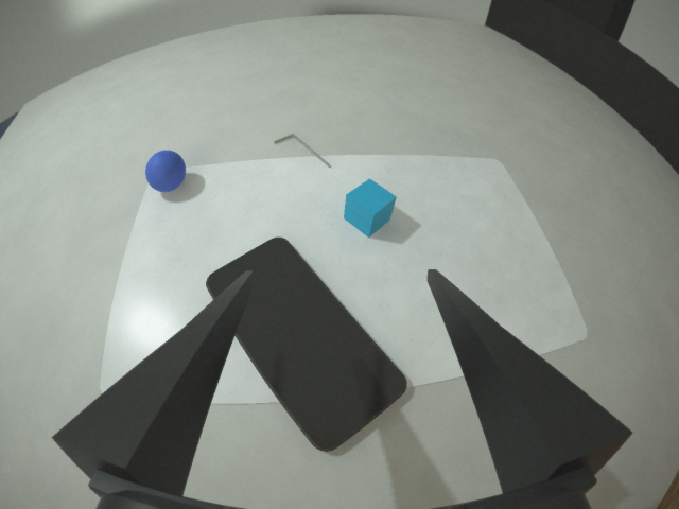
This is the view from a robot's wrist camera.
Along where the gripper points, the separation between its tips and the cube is 10.4 cm.
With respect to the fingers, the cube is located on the right.
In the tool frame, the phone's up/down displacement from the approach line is 6.6 cm down.
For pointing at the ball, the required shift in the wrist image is up.
